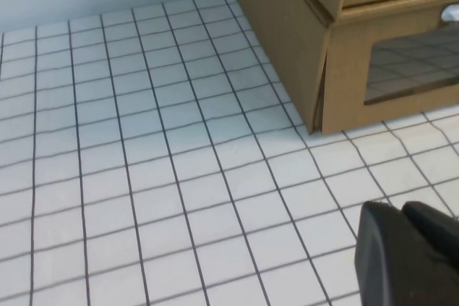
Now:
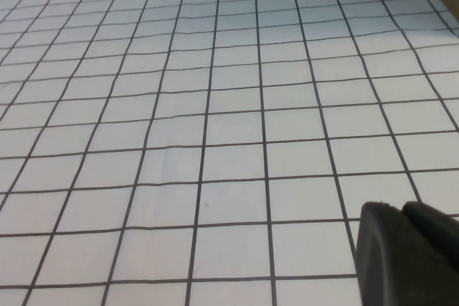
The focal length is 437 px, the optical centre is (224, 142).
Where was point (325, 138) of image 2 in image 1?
[202, 287]
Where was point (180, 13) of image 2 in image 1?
[36, 126]
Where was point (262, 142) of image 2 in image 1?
[146, 305]
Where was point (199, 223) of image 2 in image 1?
out of view
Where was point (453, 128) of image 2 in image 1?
[305, 256]
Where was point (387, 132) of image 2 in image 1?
[254, 271]
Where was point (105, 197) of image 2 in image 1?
out of view
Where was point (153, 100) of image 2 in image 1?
[28, 266]
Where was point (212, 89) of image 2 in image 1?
[88, 238]
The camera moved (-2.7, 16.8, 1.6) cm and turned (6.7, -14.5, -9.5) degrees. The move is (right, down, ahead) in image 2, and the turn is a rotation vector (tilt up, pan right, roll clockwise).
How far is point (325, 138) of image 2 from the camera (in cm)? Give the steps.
In image 1: (202, 287)
Lens distortion: small
With the camera's turn undone = (202, 287) rotated by (-6.7, 14.5, 9.5) degrees = (285, 352)
Shift in y = 352 − 138 = 214 px
Pixels from centre = 352 − 142 = 210 px
Depth = (focal length × move down − pixels from centre × move ahead) ÷ shift = (437 × 16.8 − 210 × 1.6) ÷ 214 = (7341.6 − 336) ÷ 214 = 7005.6 ÷ 214 = 32.7 cm
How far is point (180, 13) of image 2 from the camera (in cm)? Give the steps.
In image 1: (36, 126)
Lens distortion: small
With the camera's turn undone = (36, 126) rotated by (-6.7, 14.5, 9.5) degrees = (157, 157)
Shift in y = 157 − 13 = 144 px
Pixels from centre = 157 − 142 = 15 px
Depth = (focal length × move down − pixels from centre × move ahead) ÷ shift = (437 × 16.8 − 15 × 1.6) ÷ 144 = (7341.6 − 24) ÷ 144 = 7317.6 ÷ 144 = 50.8 cm
